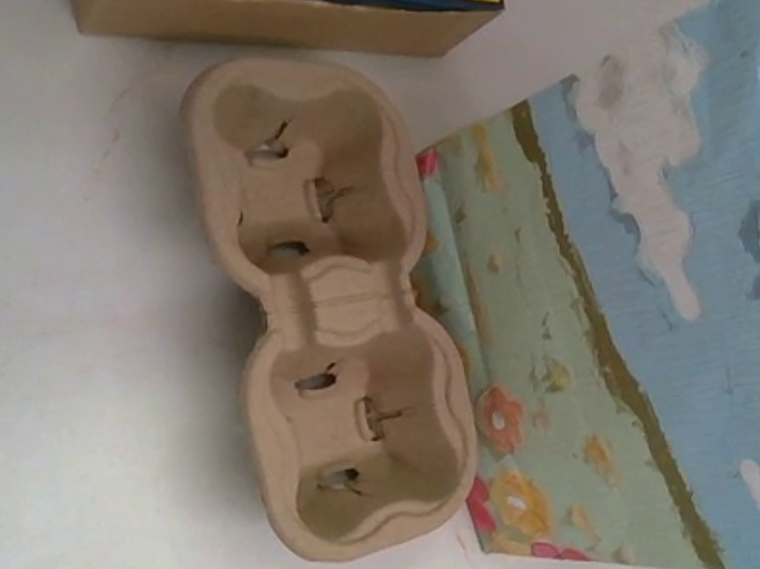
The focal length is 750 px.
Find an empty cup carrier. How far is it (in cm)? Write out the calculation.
Position in the image: (331, 302)
Edge pixels: (282, 62), (388, 547)
Size in the image = √((388 - 282)² + (547 - 62)²) = 496 px
Real size ≈ 20.9 cm
Depth = focal length · real size / size in the image = 750 · 20.9 / 496 = 31.6 cm
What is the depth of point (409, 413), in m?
0.35
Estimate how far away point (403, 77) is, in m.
0.43
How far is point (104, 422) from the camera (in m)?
0.29
